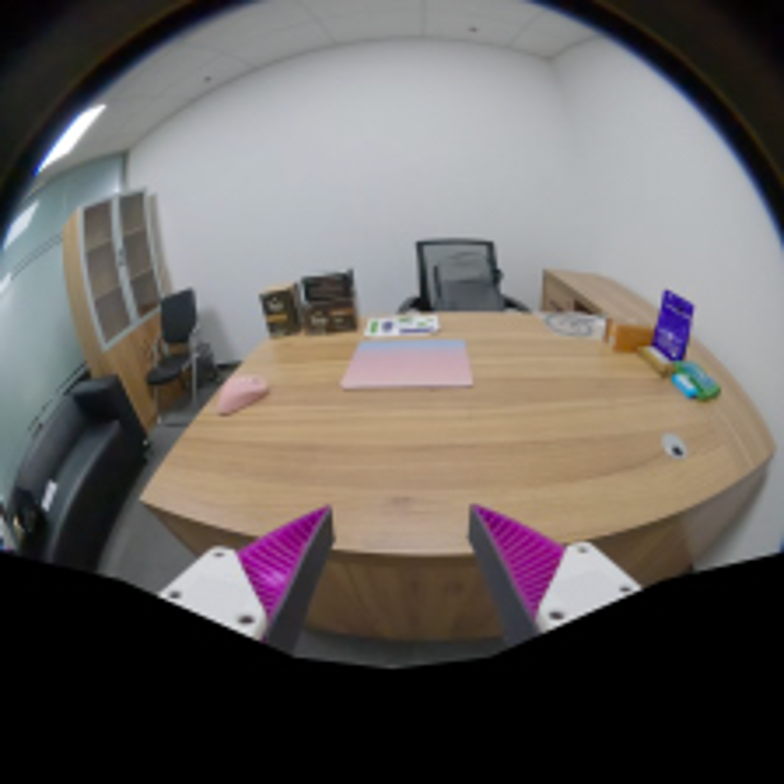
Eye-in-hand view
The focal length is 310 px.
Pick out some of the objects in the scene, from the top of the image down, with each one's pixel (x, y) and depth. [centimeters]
black chair: [456, 274], 144.0 cm
black box: [320, 288], 80.6 cm
black box: [281, 302], 83.5 cm
black chair: [176, 309], 195.9 cm
black box: [320, 316], 83.7 cm
orange box: [624, 337], 62.9 cm
pink mouse pad: [397, 362], 68.2 cm
pink mouse pad: [236, 393], 57.6 cm

